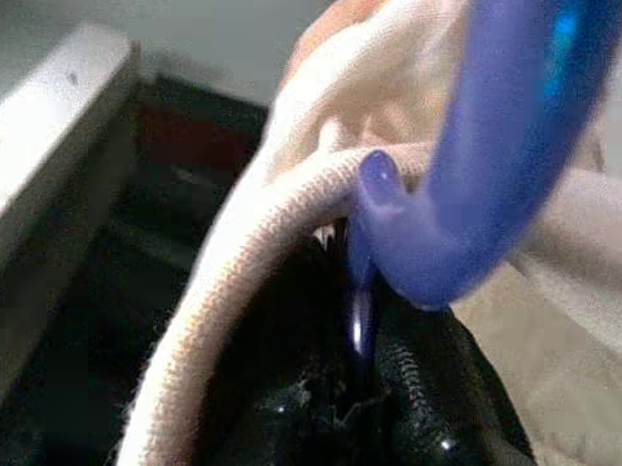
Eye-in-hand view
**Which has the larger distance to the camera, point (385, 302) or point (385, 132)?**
Point (385, 132)

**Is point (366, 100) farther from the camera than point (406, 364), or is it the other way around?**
Point (366, 100)

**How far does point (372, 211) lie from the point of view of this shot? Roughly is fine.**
About 6cm

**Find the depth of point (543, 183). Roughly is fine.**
About 5cm

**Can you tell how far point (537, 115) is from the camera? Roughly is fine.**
About 5cm

